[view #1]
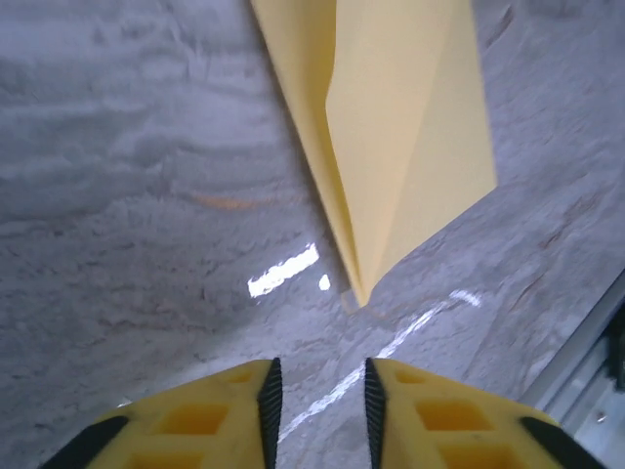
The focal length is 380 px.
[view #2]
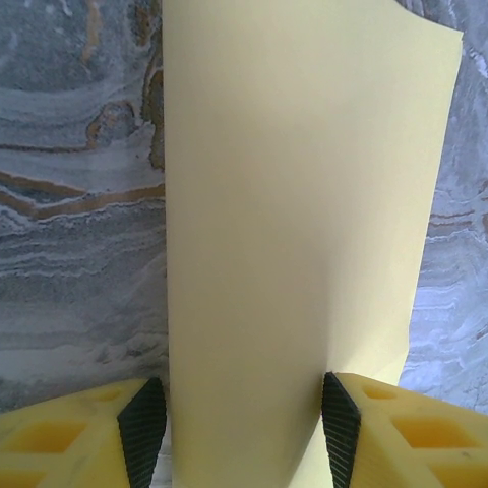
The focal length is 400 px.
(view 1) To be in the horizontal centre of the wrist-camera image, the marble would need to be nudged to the right.
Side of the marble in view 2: left.
